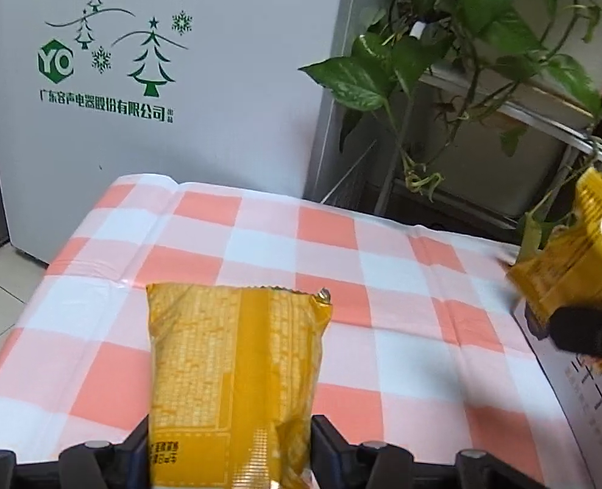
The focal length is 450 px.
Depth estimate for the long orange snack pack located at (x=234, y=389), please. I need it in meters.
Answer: 0.119m.
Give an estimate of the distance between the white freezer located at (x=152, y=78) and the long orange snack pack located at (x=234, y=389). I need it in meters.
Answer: 0.420m.
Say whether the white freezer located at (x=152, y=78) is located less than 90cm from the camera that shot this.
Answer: Yes.
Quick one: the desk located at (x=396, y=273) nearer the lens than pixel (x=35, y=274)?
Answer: Yes.
